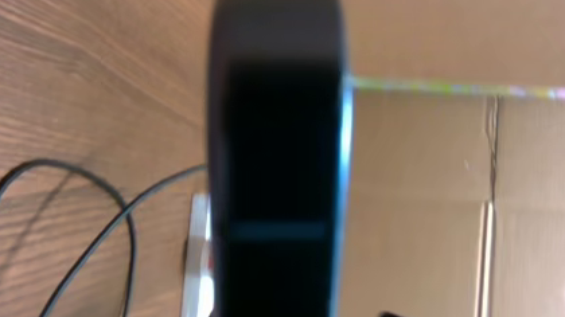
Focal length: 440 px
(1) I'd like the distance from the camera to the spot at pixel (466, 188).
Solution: about 86.6 cm
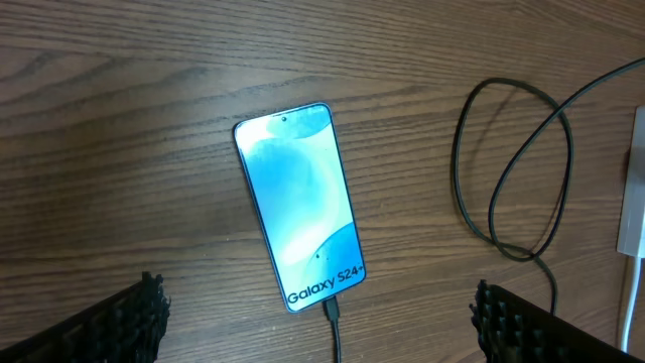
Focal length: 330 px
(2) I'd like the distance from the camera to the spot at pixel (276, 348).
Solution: about 27.4 cm
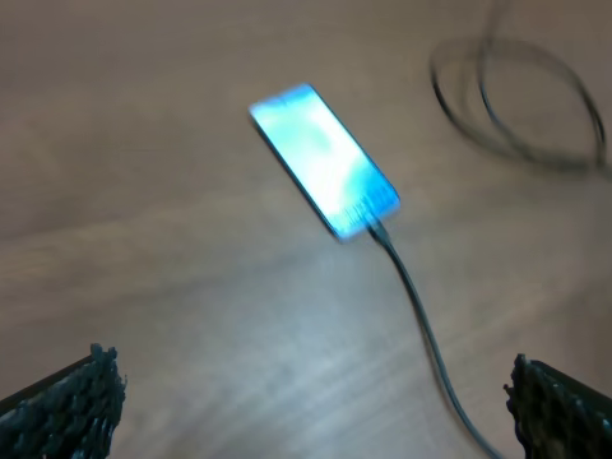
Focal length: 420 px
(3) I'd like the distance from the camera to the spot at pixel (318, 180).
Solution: about 39.0 cm
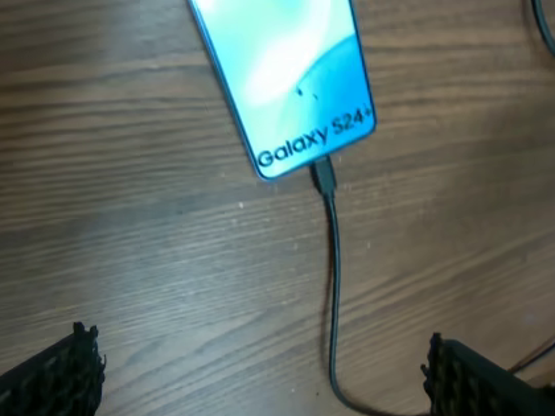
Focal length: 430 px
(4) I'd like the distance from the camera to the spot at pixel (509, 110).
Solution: about 28.7 cm
